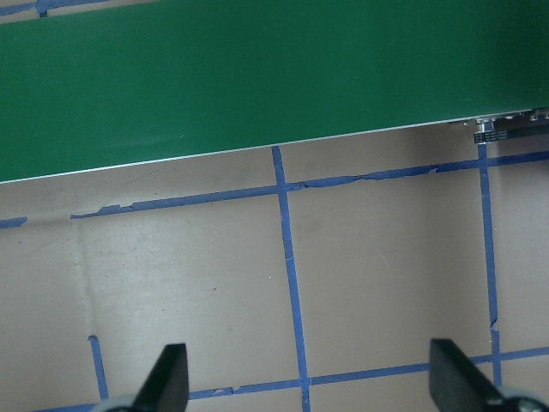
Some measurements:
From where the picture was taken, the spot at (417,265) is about 47.6 cm away.
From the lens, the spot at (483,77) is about 38.5 cm away.
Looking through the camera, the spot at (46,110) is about 38.9 cm away.
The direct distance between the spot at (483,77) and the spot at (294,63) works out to 18.3 cm.
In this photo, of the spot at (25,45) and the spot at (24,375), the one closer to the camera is the spot at (25,45).
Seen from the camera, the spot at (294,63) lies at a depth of 38.5 cm.
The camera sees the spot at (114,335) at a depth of 48.2 cm.
